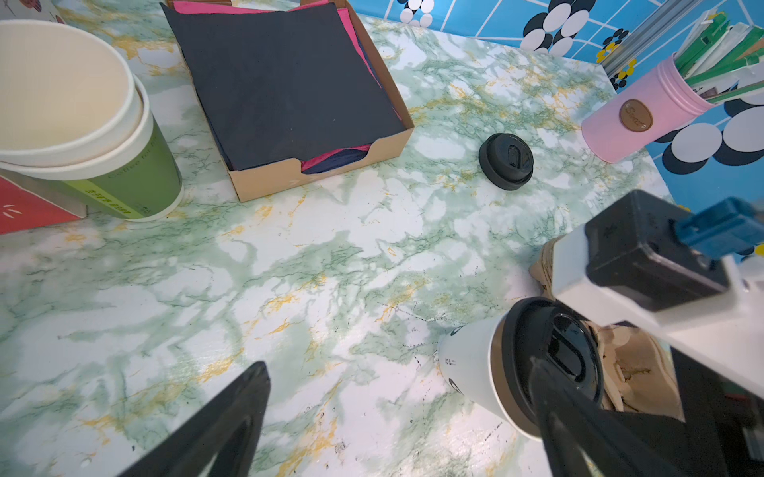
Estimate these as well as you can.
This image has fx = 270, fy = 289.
### Which way should the black lid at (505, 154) slide to get farther from the centre of the photo, left or right?
right

### If the gripper must move toward the black lid, should it shift right or left in this view?
right

### Does `assert z(the black lid) <= z(the white paper cup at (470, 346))` pass, with z the distance along the camera's optical axis?
no

### Which direction, left or right, would the white paper cup travel in this view if relocated farther from the gripper on the same side?
right

